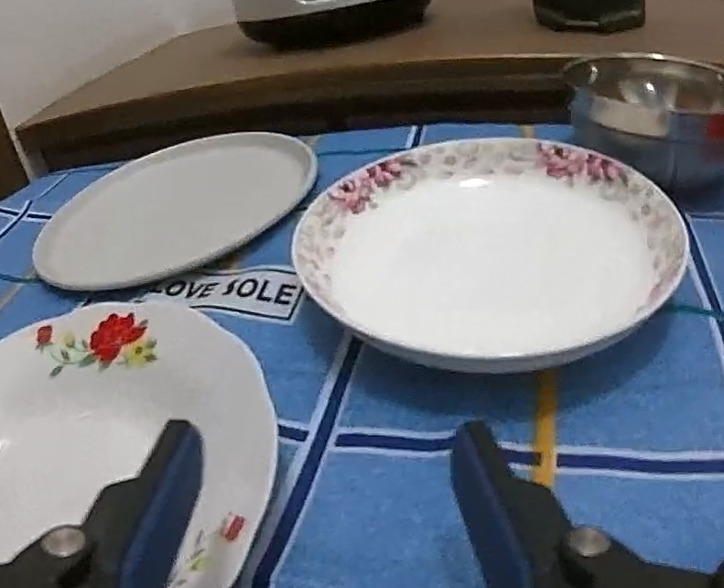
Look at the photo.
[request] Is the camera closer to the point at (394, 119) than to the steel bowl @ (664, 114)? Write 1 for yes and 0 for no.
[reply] 0
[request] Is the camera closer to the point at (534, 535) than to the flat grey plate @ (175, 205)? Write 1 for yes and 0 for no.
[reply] 1
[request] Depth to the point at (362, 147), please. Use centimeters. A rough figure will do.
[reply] 39
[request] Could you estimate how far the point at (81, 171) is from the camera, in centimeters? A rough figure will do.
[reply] 46
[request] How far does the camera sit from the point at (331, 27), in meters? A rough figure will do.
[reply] 0.48
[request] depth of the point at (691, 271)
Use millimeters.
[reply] 232
